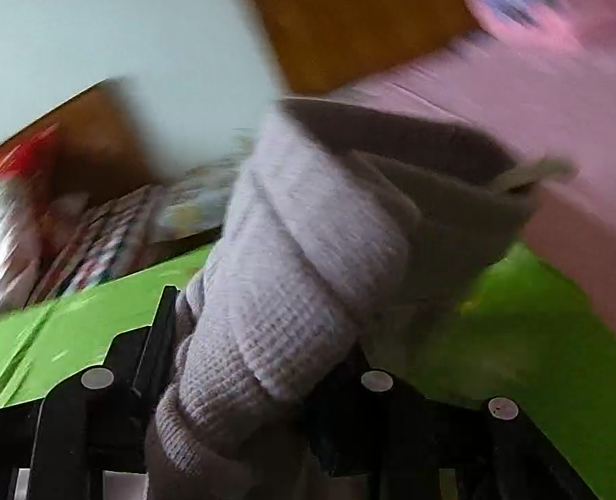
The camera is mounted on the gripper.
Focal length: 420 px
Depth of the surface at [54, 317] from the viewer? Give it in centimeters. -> Around 56.4 cm
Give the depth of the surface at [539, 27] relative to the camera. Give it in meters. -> Around 1.011 m
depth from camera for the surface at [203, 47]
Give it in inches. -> Around 56.6 in
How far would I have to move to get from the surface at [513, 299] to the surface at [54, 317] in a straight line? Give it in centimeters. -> Around 60.3 cm
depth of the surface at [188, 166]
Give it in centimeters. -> Around 165.4 cm
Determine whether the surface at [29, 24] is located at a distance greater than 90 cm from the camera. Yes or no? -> Yes
